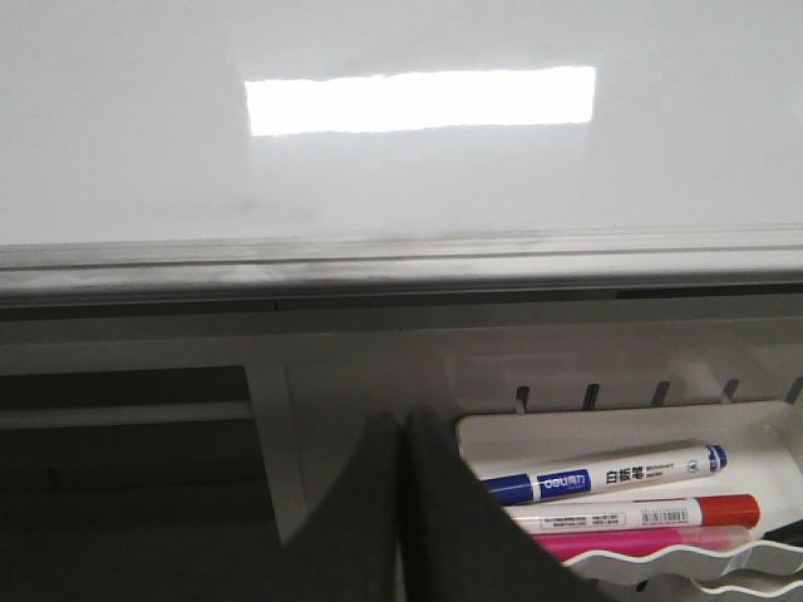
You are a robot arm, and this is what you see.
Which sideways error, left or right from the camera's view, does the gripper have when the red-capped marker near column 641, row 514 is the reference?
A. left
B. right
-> A.
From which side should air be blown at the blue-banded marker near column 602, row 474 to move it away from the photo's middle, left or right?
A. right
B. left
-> B.
